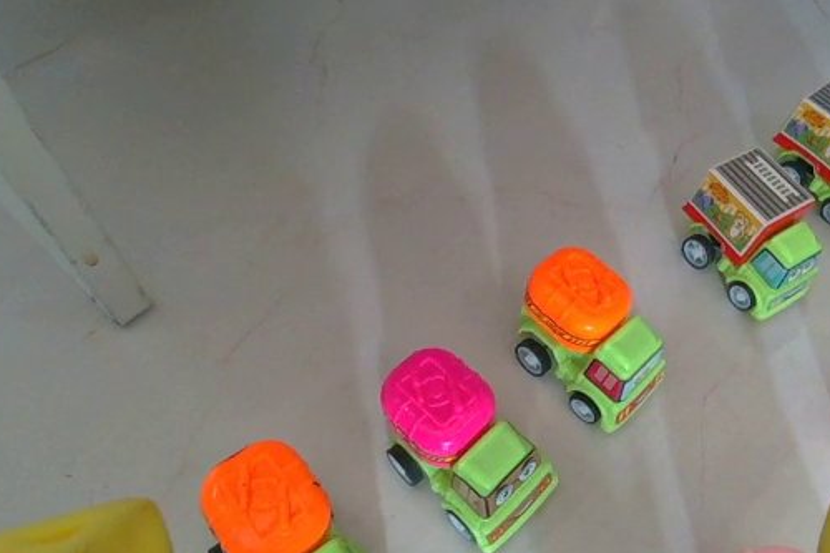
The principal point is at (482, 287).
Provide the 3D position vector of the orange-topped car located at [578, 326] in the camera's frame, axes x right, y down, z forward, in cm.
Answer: (2.7, 1.1, 18.7)
